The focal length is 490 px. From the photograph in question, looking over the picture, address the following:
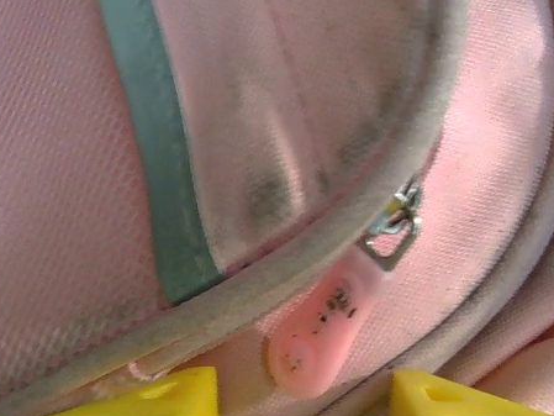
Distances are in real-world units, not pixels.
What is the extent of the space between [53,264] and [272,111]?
4.7 cm

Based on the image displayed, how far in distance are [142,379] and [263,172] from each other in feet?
0.134

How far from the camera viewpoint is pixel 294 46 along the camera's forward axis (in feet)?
0.298

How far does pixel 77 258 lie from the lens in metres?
0.087

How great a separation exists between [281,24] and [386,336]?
61 millimetres

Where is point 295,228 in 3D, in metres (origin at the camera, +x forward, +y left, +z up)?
(0.080, -0.003, -0.003)

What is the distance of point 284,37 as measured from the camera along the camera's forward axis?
92 mm

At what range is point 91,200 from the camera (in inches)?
3.49

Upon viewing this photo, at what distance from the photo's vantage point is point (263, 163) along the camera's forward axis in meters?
0.083

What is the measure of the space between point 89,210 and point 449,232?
0.214 feet

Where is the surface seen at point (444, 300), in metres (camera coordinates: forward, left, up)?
(0.088, -0.031, -0.017)

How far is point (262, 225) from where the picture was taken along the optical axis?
81 mm

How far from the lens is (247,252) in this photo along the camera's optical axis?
0.081 meters

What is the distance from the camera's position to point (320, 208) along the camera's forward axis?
80 millimetres
